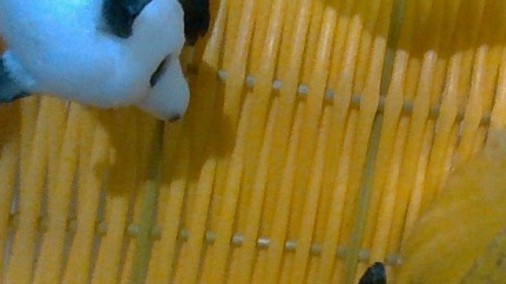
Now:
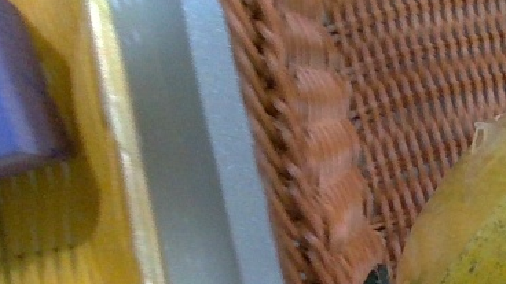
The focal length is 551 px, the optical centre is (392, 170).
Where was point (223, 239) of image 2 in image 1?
out of view
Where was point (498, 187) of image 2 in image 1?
moved
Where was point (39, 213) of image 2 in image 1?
out of view
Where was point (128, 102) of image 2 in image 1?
out of view
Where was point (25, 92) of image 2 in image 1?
out of view
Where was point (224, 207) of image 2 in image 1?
out of view
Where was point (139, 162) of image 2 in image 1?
out of view
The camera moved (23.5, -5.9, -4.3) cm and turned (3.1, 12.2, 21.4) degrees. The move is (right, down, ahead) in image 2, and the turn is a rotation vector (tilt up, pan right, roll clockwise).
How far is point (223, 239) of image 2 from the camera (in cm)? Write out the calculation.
Same point in image 1: out of view, so can't triangulate
Estimated depth ≈ 22.2 cm
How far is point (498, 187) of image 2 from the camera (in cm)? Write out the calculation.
Same point in image 1: it moved, so can't triangulate
Estimated depth ≈ 7.2 cm
